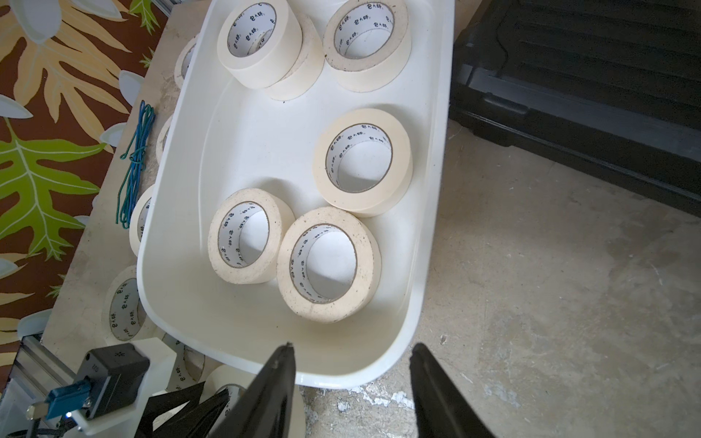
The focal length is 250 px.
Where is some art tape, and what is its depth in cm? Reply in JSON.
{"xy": [252, 213], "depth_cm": 35.5}
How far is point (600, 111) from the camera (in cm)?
18.4
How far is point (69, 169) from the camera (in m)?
0.49
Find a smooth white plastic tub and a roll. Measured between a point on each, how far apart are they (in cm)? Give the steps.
Smooth white plastic tub: pixel (242, 139), depth ~ 39.1 cm
Roll: pixel (254, 62), depth ~ 31.5 cm
Offset in the image plane ~ 8.4 cm
Depth offset = 39.1 - 31.5 = 7.6 cm
Total distance = sqrt(offset in the image plane**2 + depth offset**2) = sqrt(8.4**2 + 7.6**2) = 11.3 cm
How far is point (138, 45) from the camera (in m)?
0.56
